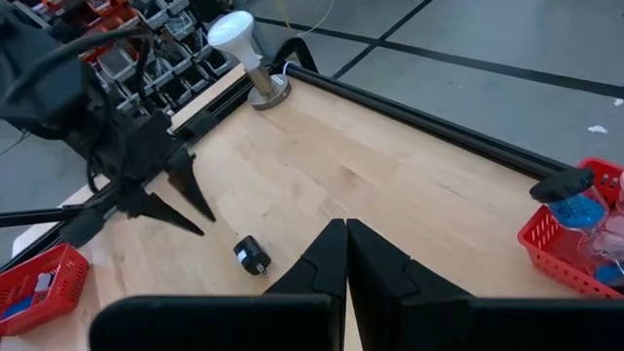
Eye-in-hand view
Operator: please estimate depth for pixel [431, 177]
Report lengths in m.
Robot: 0.408 m.
Operator: What depth would a depth sensor at the camera report for pixel [518, 79], in m?
Robot: Estimated at 1.557 m.
Operator: I want to know how far pixel [121, 85] is from the camera. Report lengths in m.
Robot: Roughly 1.963 m from the viewpoint.
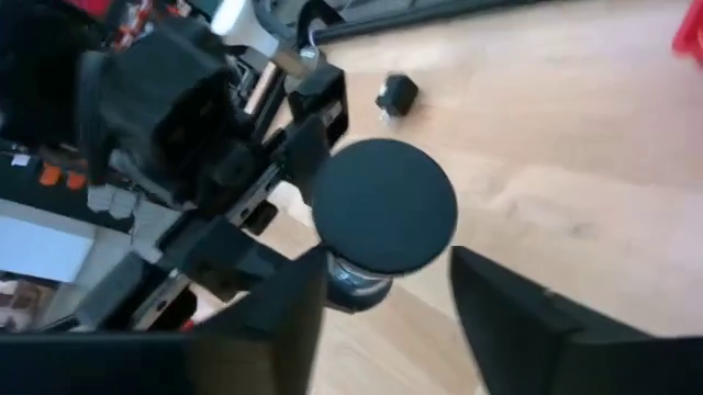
Operator: please estimate depth for pixel [173, 200]
Report lengths in m.
Robot: 0.169 m.
Operator: What depth would a depth sensor at the camera report for pixel [477, 356], in m?
Robot: Estimated at 0.088 m.
Operator: I want to know how far pixel [74, 123] is from the camera. Report lengths in m.
Robot: Roughly 0.175 m from the viewpoint.
